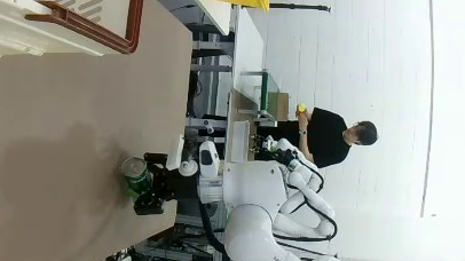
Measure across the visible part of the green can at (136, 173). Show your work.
True span ≈ 8.2 cm
Endpoints: (128, 158), (146, 191)
Apparent span = √((146 - 128)² + (191 - 158)²) = 38 px
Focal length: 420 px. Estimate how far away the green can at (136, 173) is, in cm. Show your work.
Distance from the camera = focal length · true span / apparent span = 420 · 8.2 / 38 = 90.6 cm
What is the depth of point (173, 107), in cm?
113.8
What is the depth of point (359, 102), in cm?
432.9
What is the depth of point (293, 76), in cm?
450.4
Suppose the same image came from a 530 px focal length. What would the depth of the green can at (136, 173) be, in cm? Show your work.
Distance from the camera = focal length · true span / apparent span = 530 · 8.2 / 38 = 114.4 cm
